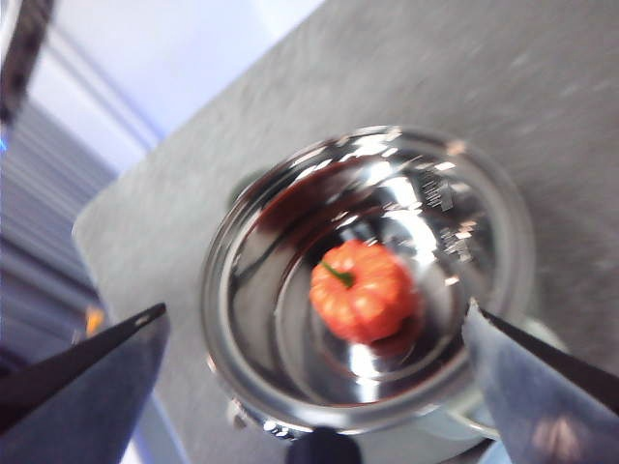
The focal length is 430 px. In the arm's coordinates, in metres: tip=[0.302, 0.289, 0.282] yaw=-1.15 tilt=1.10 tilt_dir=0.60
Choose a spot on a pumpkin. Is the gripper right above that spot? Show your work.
Pumpkin: at (363, 291)
Going straight down, the gripper lands at: (400, 437)
Offset right in the picture ~ -0.017 m
Offset up in the picture ~ 0.102 m
Picture right, in the arm's axes = (cos(yaw), sin(yaw)) = (cos(-1.15), sin(-1.15)) = (0.408, -0.913)
Picture up, in the arm's axes = (-sin(yaw), cos(yaw)) = (0.913, 0.408)
Move = offset right * picture right + offset up * picture up = -0.017 * (0.408, -0.913) + 0.102 * (0.913, 0.408) = (0.086, 0.057) m
Target = tip + move = (0.302, 0.289) + (0.086, 0.057) = (0.388, 0.346) m
Distance to move = sqrt(0.086**2 + 0.057**2) = 0.103 m
Lined up (within 0.02 m)? 0.103 >= 0.02, so no
